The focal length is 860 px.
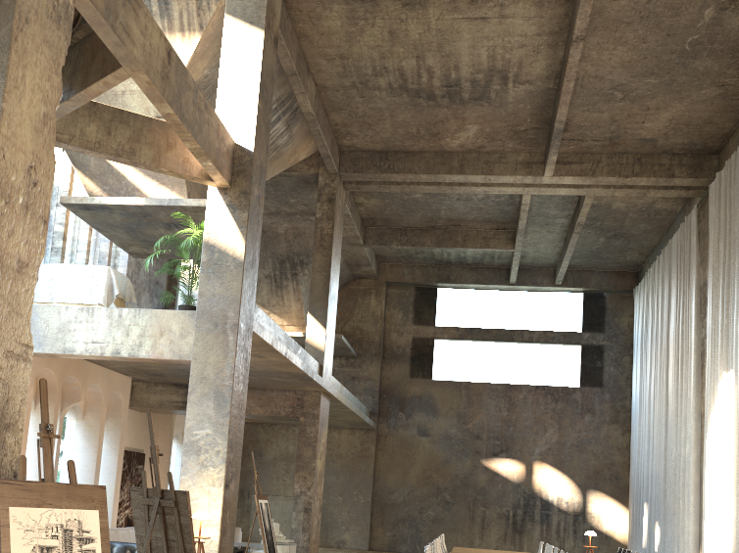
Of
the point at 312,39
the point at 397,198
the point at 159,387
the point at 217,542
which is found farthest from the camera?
the point at 397,198

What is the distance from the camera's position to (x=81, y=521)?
4597 millimetres

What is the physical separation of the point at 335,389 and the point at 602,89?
9078mm

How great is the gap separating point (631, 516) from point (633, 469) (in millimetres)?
1390

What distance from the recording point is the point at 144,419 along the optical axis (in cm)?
2020

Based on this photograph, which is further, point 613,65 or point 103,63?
point 613,65

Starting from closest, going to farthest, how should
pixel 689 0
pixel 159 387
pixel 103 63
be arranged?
pixel 103 63 → pixel 689 0 → pixel 159 387

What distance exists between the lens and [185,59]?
14076 mm

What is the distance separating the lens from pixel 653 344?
2351 cm

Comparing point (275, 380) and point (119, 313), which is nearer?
point (119, 313)

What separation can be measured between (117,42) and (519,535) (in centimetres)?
2170

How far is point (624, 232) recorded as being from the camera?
24136 millimetres

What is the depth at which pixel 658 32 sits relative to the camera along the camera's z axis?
47.9ft

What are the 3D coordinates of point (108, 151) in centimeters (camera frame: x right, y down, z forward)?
(-333, -158, 1122)

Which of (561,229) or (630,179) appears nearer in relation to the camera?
(630,179)

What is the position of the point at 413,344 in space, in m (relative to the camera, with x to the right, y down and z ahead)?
(1.43, 2.22, 28.24)

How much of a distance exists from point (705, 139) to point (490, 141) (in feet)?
14.2

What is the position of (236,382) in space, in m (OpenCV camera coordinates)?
(-1.79, 1.42, 11.49)

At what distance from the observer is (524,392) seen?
27384 millimetres

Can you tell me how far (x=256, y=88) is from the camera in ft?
40.7

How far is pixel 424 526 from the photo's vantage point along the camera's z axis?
1049 inches

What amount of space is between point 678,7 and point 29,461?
13070 millimetres

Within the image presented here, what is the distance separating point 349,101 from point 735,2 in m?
7.10
